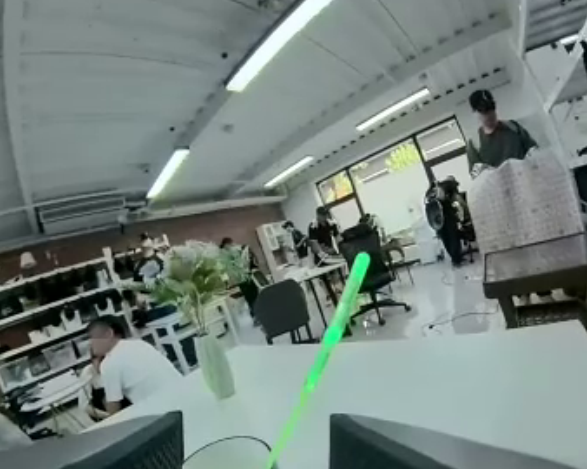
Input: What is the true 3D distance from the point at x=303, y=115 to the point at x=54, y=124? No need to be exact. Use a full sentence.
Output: The point at x=54, y=124 lies at a distance from the point at x=303, y=115 of about 388 cm.
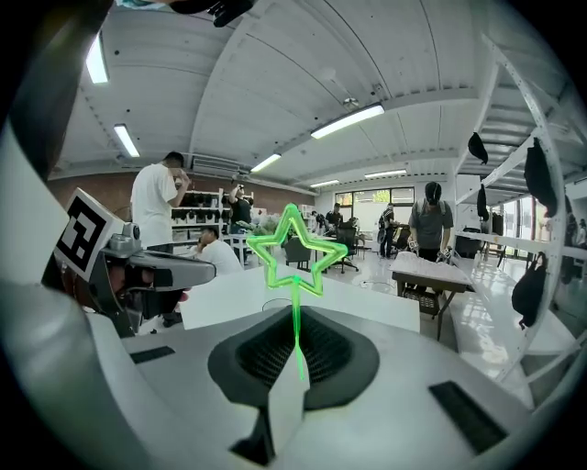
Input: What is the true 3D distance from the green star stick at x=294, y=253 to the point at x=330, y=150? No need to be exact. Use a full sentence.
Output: The point at x=330, y=150 lies at a distance from the green star stick at x=294, y=253 of about 337 cm.
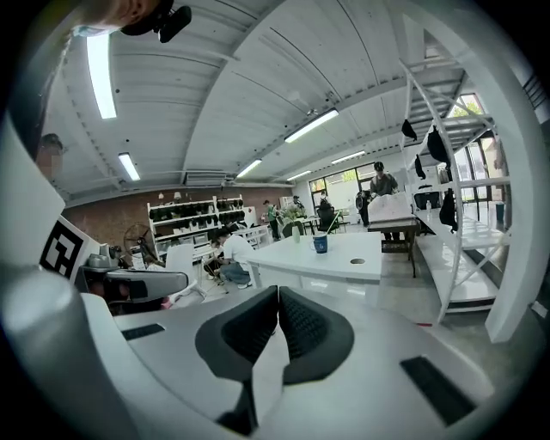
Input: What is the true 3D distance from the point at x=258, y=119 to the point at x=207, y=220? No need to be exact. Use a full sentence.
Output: The point at x=207, y=220 lies at a distance from the point at x=258, y=119 of about 381 cm.
